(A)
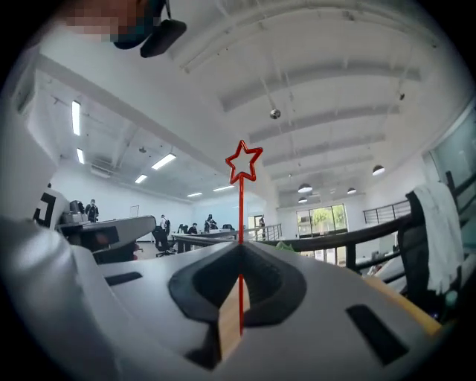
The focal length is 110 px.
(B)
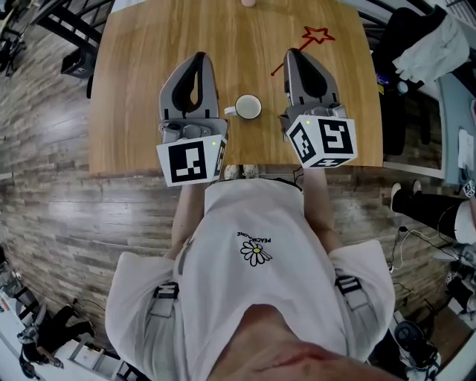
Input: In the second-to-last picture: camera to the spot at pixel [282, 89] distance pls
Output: About 1.69 m
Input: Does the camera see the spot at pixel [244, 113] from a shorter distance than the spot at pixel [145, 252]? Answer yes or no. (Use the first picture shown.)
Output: Yes
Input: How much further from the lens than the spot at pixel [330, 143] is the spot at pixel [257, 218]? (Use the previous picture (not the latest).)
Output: About 2.41 m
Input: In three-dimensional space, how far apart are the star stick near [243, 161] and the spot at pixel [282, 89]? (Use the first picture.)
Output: About 1.89 m
